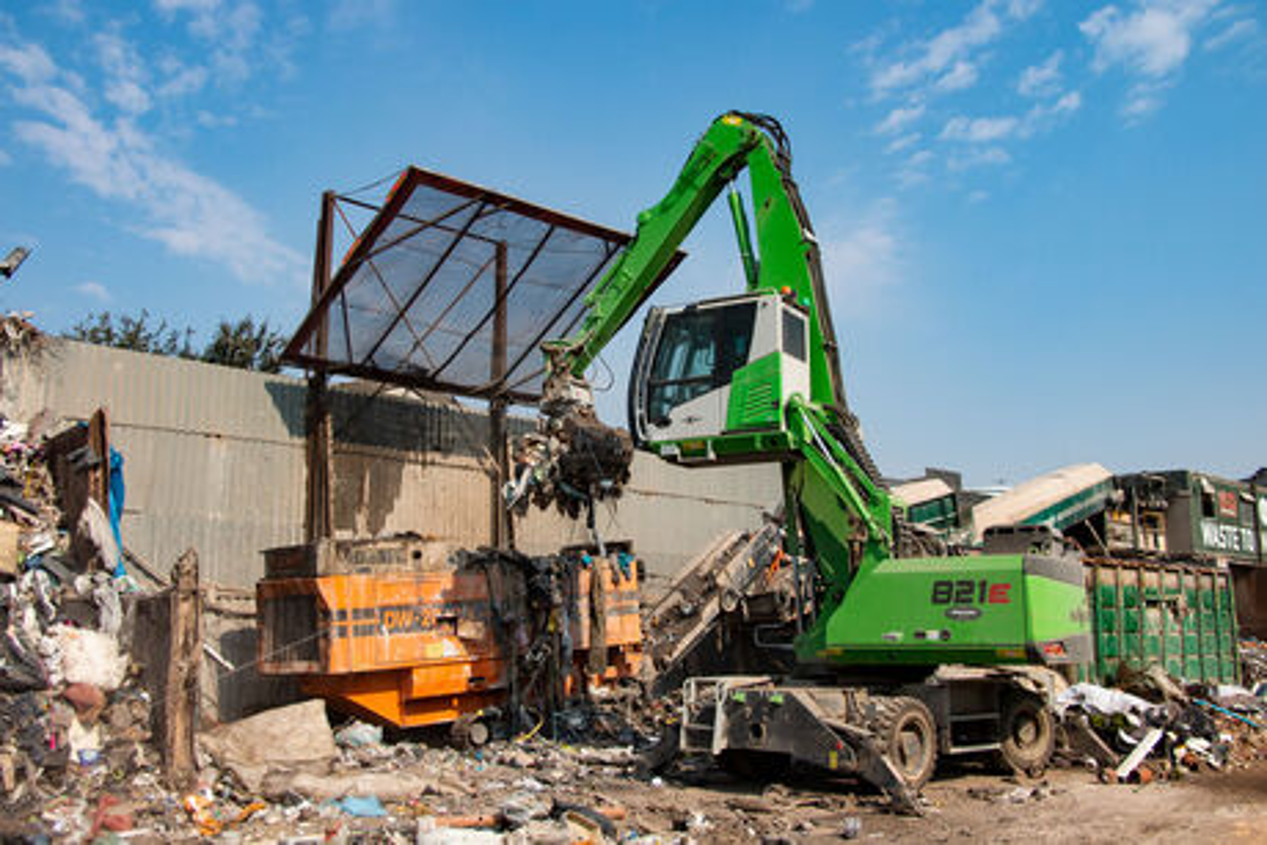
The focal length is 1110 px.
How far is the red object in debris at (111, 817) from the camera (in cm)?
666.8
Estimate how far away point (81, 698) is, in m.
8.090
